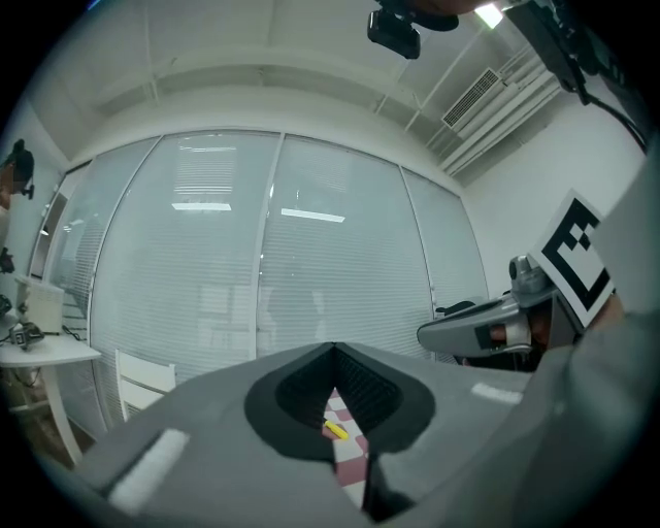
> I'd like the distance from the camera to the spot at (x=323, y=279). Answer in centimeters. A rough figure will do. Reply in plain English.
The camera sees the spot at (x=323, y=279) at a depth of 74 centimeters.
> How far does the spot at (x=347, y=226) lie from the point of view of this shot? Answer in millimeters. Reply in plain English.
In this image, the depth of the spot at (x=347, y=226) is roughly 860 millimeters.
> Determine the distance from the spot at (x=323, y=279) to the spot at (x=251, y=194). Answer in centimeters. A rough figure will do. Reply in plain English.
A straight line from the spot at (x=323, y=279) to the spot at (x=251, y=194) would be 60 centimeters long.
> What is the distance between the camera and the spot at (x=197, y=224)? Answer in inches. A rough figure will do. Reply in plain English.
From the lens, the spot at (x=197, y=224) is about 24 inches away.
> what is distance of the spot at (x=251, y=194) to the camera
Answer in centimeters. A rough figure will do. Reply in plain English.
The z-distance from the camera to the spot at (x=251, y=194) is 74 centimeters.
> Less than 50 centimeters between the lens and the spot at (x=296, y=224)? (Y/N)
N
